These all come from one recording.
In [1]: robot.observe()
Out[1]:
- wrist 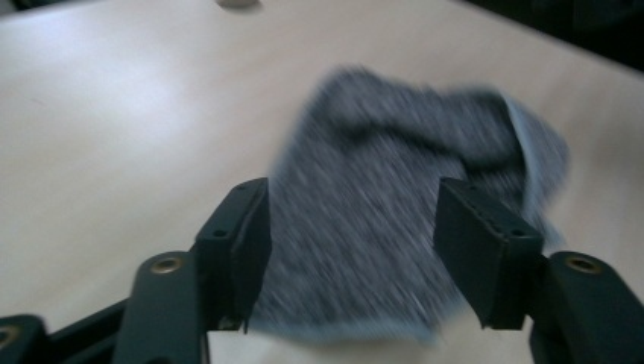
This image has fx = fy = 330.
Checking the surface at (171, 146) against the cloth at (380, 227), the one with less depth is the cloth at (380, 227).
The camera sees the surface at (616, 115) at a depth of 33.4 cm.
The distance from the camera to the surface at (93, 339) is 6.0 cm.
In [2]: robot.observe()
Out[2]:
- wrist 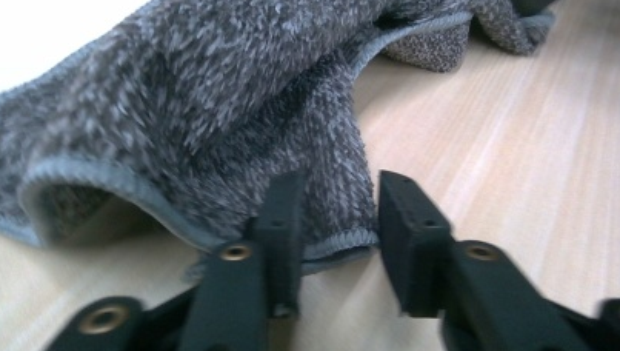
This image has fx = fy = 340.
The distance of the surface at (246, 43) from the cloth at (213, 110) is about 2.1 cm.
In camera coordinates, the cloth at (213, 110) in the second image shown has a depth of 9.6 cm.
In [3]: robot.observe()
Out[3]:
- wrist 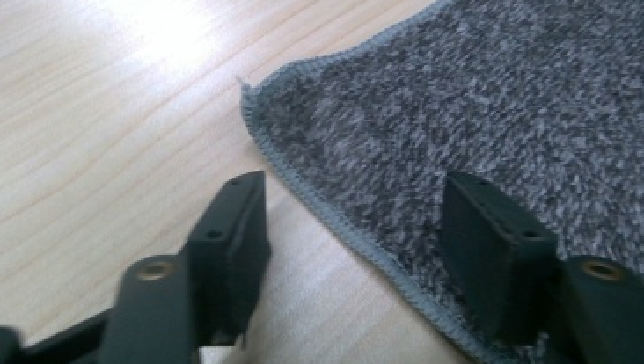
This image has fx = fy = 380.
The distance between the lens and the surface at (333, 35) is 15.5 cm.
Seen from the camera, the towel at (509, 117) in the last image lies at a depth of 11.9 cm.
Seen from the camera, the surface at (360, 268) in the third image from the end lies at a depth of 17.9 cm.
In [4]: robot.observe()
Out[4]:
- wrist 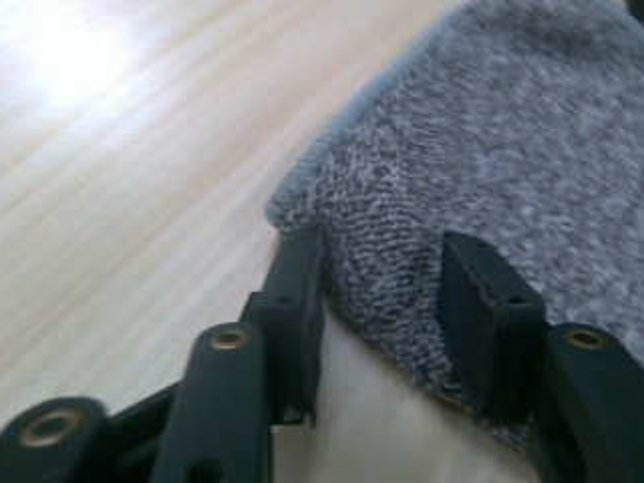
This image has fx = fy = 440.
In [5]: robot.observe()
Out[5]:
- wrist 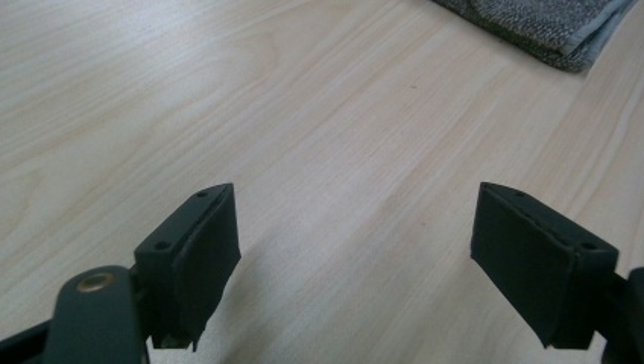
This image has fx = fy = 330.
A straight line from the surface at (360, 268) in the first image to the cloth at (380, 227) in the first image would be 2.5 cm long.
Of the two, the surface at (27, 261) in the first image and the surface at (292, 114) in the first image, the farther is the surface at (292, 114) in the first image.
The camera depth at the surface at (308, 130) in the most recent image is 15.1 cm.
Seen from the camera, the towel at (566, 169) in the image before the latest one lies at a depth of 11.4 cm.
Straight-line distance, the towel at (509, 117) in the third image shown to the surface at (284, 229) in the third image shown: 7.8 cm.
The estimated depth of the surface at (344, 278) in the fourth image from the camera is 9.4 cm.
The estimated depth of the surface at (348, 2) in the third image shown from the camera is 16.6 cm.
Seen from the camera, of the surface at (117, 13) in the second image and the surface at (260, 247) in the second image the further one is the surface at (117, 13) in the second image.
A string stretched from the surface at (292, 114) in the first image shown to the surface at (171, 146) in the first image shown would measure 9.5 cm.
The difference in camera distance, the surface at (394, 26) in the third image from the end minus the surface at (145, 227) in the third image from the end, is 4.6 cm.
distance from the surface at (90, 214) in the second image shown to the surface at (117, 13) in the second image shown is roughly 11.4 cm
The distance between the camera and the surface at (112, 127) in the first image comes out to 23.2 cm.
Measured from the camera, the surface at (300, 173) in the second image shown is 9.8 cm away.
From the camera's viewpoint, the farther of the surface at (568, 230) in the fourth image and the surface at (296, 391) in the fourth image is the surface at (568, 230) in the fourth image.
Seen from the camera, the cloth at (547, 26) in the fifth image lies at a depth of 17.2 cm.
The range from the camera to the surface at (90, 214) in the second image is 9.6 cm.
